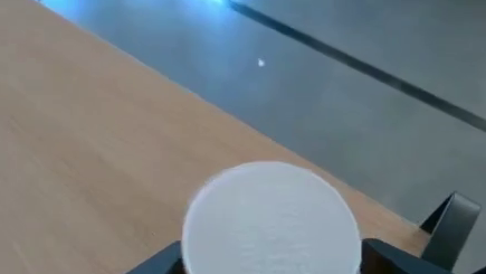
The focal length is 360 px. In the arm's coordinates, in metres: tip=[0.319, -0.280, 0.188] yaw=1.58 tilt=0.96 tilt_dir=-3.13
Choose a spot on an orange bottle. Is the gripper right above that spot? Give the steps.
Orange bottle: pixel (272, 258)
Spot straight below the gripper: (283, 253)
Gap right in the picture: about -0.005 m
Gap up in the picture: about -0.011 m
Picture right, in the arm's axes = (cos(yaw), sin(yaw)) = (cos(1.58), sin(1.58)) = (-0.009, 1.000)
Picture up, in the arm's axes = (-sin(yaw), cos(yaw)) = (-1.000, -0.009)
Move = gap right * picture right + gap up * picture up = -0.005 * (-0.009, 1.000) + (-0.011) * (-1.000, -0.009) = (0.011, -0.005) m
New position = tip + move = (0.319, -0.280) + (0.011, -0.005) = (0.330, -0.285) m
Length of the move = sqrt(0.011^2 + (-0.005)^2) = 0.012 m
Lined up (within 0.02 m)? 0.012 < 0.02, so yes
